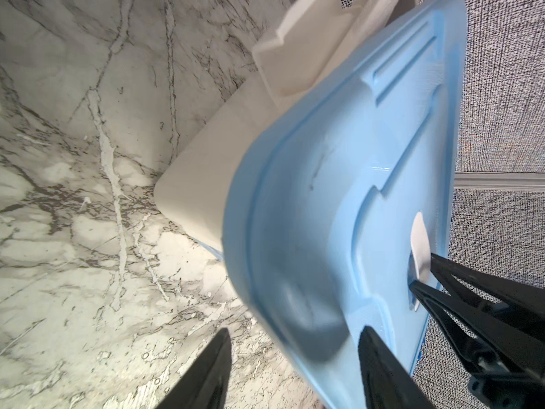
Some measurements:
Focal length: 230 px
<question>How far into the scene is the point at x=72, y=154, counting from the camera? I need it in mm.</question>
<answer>The point at x=72, y=154 sits about 172 millimeters away.</answer>
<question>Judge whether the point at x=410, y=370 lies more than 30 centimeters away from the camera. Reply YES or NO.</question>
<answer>NO</answer>
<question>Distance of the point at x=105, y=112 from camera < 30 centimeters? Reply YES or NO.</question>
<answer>YES</answer>
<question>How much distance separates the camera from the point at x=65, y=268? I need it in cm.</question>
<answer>It's 17.3 centimeters away.</answer>
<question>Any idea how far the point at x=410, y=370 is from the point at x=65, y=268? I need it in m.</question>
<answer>Approximately 0.303 meters.</answer>
